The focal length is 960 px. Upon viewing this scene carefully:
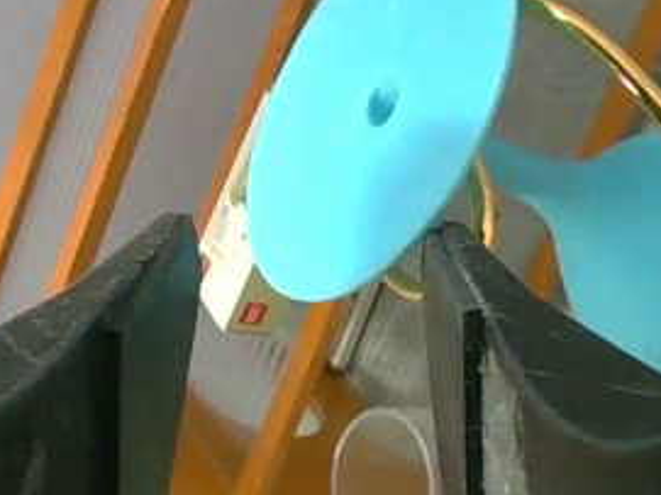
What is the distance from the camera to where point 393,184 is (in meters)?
0.16

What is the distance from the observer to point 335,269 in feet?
0.56

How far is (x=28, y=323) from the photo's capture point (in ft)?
0.35

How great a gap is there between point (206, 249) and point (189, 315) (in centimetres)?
36.2

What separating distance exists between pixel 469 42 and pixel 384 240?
0.04 m

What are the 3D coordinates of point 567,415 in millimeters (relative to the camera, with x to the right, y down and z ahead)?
(18, 13, 76)

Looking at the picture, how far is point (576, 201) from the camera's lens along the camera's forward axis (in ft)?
0.64

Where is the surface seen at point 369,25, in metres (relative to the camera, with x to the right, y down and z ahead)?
(0.007, -0.042, 0.177)

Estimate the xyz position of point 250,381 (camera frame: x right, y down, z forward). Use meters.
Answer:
(-0.043, 0.069, 0.523)

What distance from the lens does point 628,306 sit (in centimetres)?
20.0

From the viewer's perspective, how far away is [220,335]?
0.55 m

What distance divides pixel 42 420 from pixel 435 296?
0.06m

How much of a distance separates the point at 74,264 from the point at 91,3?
11.9 cm

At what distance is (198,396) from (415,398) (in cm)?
14.4

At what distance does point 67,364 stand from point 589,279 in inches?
5.30

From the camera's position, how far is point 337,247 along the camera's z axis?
0.565 ft

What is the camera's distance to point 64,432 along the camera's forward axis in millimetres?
83

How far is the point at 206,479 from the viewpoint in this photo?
510 mm
